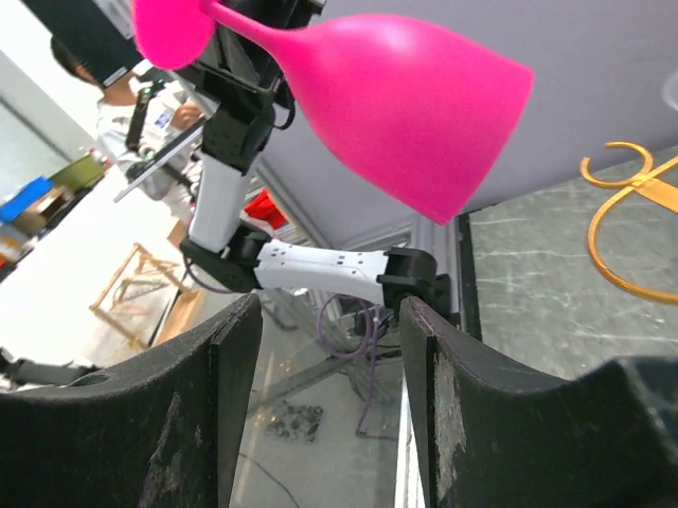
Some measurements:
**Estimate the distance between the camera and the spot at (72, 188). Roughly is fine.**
Roughly 257 cm

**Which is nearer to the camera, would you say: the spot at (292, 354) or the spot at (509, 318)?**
The spot at (509, 318)

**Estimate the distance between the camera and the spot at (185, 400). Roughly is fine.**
Roughly 8 cm

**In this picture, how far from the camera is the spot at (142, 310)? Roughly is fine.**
Roughly 250 cm

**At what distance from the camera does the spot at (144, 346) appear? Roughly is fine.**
Roughly 245 cm

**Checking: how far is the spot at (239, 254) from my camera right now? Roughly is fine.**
Roughly 61 cm

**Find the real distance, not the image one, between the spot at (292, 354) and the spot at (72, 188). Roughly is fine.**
Roughly 207 cm

